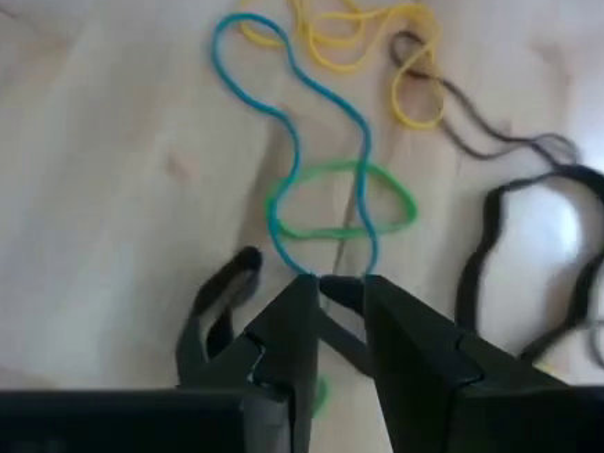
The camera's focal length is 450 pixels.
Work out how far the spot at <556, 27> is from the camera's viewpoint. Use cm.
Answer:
29.7
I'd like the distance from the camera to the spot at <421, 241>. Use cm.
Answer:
21.7
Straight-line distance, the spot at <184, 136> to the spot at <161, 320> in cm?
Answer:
7.6
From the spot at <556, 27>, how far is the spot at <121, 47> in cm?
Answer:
27.5
